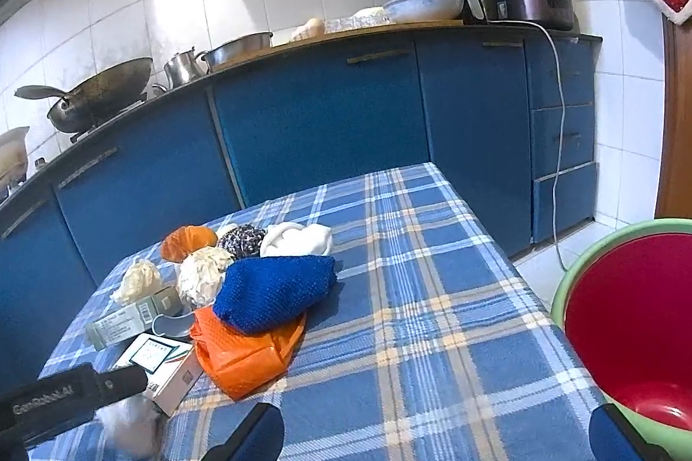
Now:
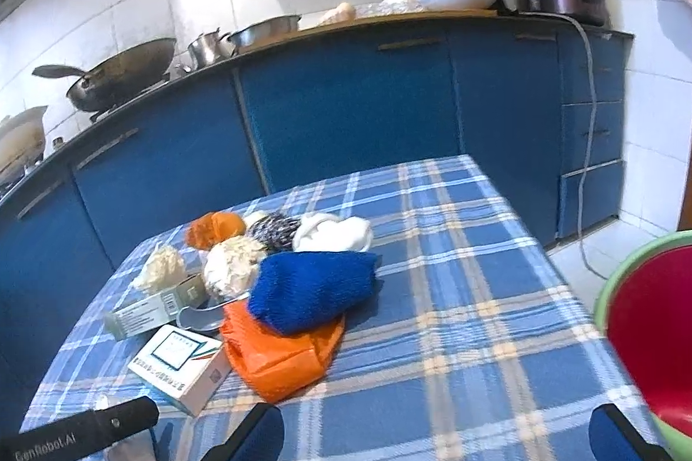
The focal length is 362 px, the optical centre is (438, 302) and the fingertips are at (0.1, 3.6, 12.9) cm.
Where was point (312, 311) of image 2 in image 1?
[272, 311]
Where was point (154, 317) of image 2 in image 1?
[131, 326]
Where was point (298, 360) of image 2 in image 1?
[259, 357]
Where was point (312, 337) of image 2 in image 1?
[273, 336]
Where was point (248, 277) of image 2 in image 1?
[217, 284]
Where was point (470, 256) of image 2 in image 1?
[427, 256]
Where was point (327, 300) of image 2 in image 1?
[286, 300]
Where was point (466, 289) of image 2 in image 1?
[421, 286]
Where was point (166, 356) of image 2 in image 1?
[143, 361]
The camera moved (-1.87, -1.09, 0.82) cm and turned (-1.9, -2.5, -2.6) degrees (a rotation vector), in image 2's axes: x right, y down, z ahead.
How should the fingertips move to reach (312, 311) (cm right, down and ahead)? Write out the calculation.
Same point in image 1: (272, 311)
Lens distortion: too large to triangulate
Depth ≈ 20.0 cm
Right of the camera ≈ -7.3 cm
Down from the camera ≈ 0.5 cm
From the fingertips = (right, down, depth) - fingertips = (-7.3, 0.5, 20.0) - (0.1, 3.6, 12.9) = (-7.4, -3.1, 7.1) cm
Would closing now pinch that exact spot? no
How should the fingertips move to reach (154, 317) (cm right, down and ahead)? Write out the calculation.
Same point in image 1: (131, 326)
Lens distortion: noticeable, but triangulation still works here
With the camera's turn undone = (131, 326) rotated by (1.9, 2.5, 2.6) degrees = (157, 300)
Disparity in y = 300 - 317 = -17 px
Pixels from centre = 300 - 302 = -2 px
Depth = (focal length × move down - pixels from centre × move ahead) / disparity = (362 × (-1.09) - (-2) × 0.82) / (-17) = (-394.58 - (-1.64)) / (-17) = -392.94 / (-17) = 23.1 cm
Right of the camera ≈ -23.5 cm
Down from the camera ≈ 1.3 cm
From the fingertips = (right, down, depth) - fingertips = (-23.5, 1.3, 23.1) - (0.1, 3.6, 12.9) = (-23.6, -2.3, 10.2) cm
Would closing now pinch that exact spot? no
